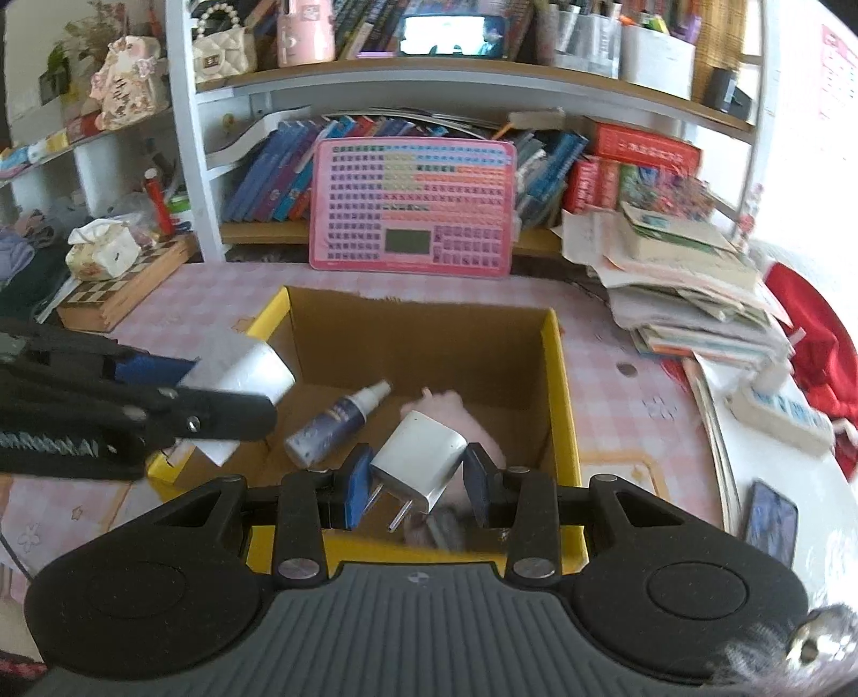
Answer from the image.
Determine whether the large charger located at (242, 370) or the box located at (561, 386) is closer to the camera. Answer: the large charger
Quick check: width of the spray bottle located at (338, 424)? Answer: approx. 3.3 cm
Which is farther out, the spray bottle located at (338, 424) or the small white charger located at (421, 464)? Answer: the spray bottle
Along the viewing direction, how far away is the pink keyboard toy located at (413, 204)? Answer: approx. 58.4 cm
